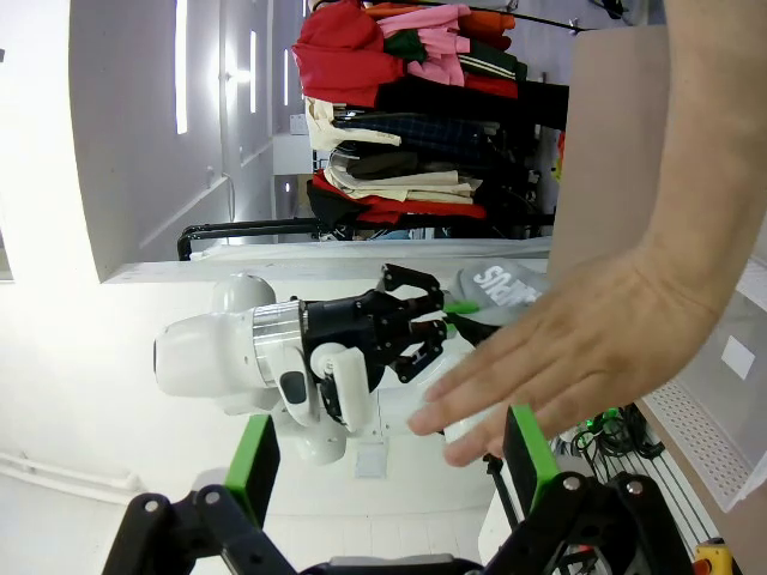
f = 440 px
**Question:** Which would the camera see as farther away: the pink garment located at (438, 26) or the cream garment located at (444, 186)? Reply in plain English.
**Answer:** I think the cream garment.

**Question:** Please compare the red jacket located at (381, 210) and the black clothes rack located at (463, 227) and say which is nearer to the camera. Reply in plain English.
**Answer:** I'd say the red jacket.

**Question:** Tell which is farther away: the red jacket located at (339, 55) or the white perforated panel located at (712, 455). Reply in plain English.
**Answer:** The red jacket is deeper.

